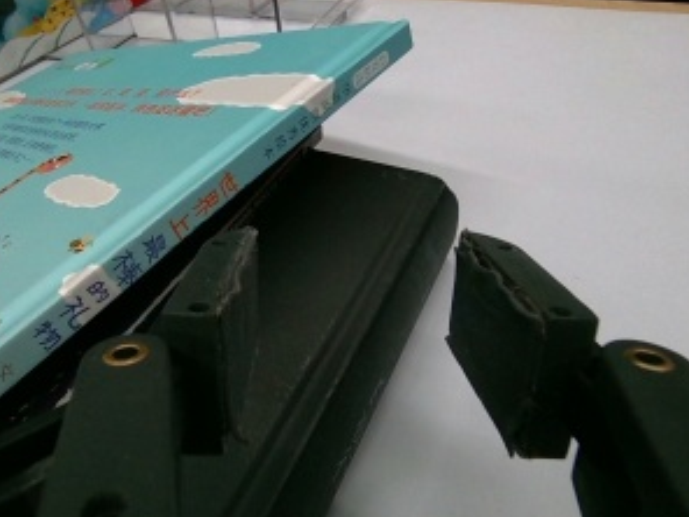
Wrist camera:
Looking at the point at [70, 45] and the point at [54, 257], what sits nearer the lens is the point at [54, 257].
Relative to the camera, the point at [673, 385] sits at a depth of 2.6 in.
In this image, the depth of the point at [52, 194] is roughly 5.6 in.
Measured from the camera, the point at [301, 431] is 4.7 in away.
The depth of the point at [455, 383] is 6.6 in.
